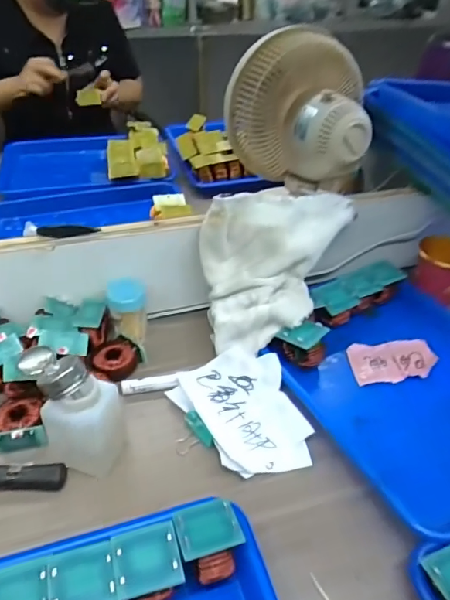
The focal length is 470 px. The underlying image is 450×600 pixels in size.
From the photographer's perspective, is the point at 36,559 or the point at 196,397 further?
the point at 196,397

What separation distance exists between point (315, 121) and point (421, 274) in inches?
10.08

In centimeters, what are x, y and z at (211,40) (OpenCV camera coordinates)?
(-5.8, -110.8, 202.0)

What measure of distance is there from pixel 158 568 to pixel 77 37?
1256mm

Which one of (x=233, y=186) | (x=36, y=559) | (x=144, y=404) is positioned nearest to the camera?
(x=36, y=559)

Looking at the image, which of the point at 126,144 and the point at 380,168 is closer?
the point at 380,168

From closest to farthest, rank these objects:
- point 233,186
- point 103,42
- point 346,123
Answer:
point 346,123
point 233,186
point 103,42

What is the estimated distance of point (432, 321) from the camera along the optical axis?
618mm

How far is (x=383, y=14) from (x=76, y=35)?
188.4 centimetres

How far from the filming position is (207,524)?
14.27 inches

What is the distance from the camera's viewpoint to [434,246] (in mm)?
656

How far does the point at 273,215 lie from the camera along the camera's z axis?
0.572 metres

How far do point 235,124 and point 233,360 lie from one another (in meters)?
0.375

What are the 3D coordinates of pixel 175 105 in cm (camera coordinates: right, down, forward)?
(-22.9, -89.5, 217.6)

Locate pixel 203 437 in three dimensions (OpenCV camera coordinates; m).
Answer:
(-0.021, 0.138, 0.475)

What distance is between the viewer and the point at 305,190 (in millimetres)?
692

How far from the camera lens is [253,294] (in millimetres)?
551

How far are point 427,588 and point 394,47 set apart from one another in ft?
5.835

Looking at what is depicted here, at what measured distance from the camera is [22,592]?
0.323 meters

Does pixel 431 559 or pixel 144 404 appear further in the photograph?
pixel 144 404

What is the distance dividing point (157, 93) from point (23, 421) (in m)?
2.011

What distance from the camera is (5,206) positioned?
32.67 inches

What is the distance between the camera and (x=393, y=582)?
37.9 cm
